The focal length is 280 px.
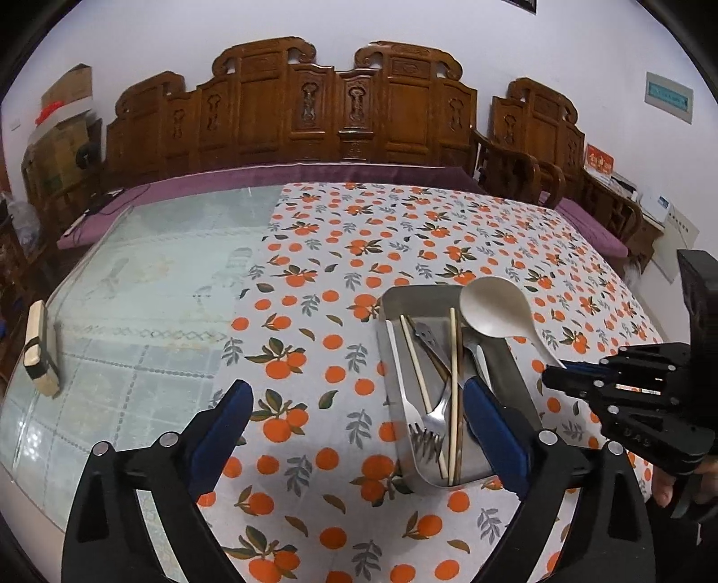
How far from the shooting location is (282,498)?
0.604 feet

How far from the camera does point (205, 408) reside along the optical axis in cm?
24.0

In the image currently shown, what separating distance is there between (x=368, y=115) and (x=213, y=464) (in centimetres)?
136.4

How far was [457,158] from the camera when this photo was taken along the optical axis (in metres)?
1.170

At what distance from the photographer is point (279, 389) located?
26.1 centimetres

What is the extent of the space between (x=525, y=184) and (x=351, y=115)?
32.32 inches

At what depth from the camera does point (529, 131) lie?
1.066 m

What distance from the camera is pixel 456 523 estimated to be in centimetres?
17.1

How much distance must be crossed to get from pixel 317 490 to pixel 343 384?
0.111 m

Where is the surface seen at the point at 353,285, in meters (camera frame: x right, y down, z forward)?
(-0.007, -0.026, 0.375)

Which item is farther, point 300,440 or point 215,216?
point 215,216

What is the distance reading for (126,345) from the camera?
0.919 ft

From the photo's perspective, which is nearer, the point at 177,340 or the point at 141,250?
the point at 177,340

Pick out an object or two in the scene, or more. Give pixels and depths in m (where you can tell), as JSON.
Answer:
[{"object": "wooden block", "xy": [40, 350]}, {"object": "white ladle-shaped spoon", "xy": [491, 309], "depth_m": 0.205}, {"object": "steel tray", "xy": [515, 372], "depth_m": 0.232}, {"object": "metal fork", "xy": [430, 417], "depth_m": 0.242}, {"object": "glass-topped table", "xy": [148, 268]}, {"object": "tablecloth", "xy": [404, 233], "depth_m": 0.484}]

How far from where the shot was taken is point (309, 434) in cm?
23.0

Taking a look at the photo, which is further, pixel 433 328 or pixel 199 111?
pixel 199 111

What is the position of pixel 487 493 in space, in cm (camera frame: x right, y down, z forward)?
(11.7, 17.2, 18.8)

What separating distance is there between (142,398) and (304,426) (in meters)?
0.200
